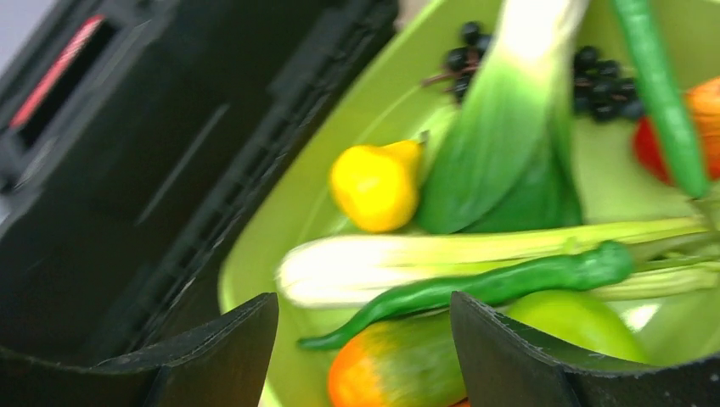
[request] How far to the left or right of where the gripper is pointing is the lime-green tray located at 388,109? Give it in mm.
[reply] Right: 24mm.
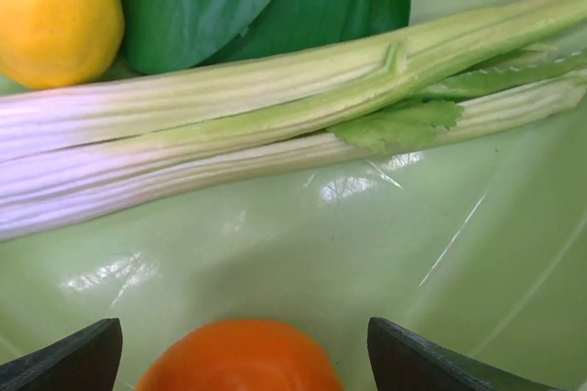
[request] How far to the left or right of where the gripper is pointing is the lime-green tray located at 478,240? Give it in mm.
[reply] Right: 103mm.
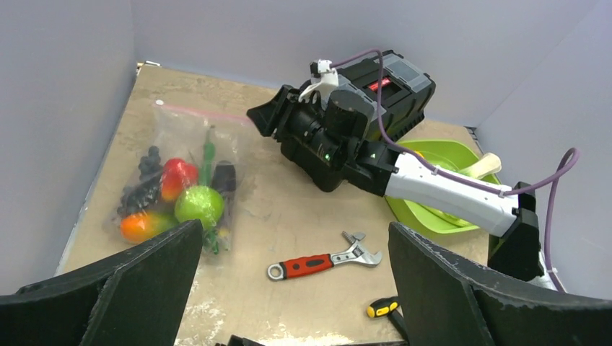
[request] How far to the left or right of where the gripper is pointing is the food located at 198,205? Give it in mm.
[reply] Left: 179mm.
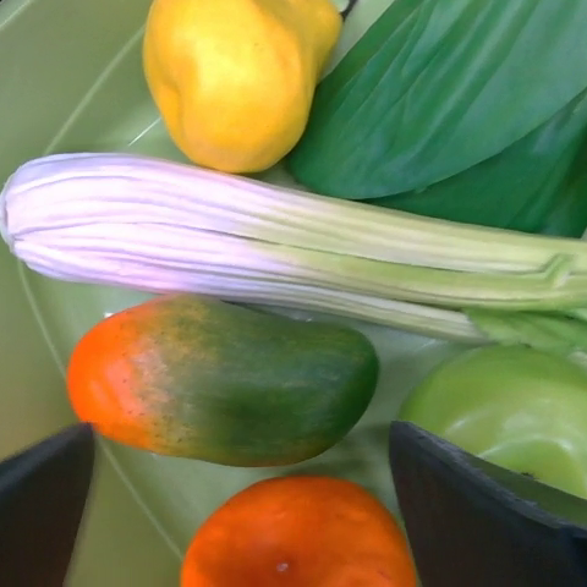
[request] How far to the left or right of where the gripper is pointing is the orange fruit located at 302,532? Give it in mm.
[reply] Right: 20mm.
